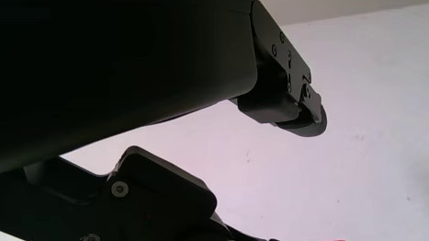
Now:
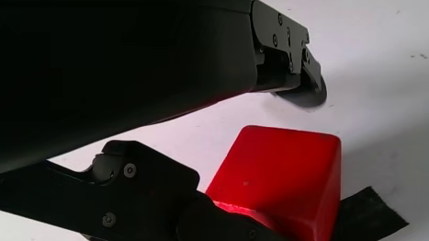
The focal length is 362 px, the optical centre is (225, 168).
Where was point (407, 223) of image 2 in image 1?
out of view
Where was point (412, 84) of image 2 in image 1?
out of view
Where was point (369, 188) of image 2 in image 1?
out of view
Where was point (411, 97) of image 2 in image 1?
out of view
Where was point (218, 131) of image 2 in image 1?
out of view
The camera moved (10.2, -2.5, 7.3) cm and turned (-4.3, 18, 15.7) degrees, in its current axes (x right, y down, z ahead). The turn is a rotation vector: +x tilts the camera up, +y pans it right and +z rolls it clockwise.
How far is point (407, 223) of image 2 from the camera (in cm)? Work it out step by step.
Match in image 1: out of view, so can't triangulate
Depth ≈ 16.6 cm
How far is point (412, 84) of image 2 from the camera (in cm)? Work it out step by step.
Match in image 1: out of view, so can't triangulate
Depth ≈ 23.2 cm
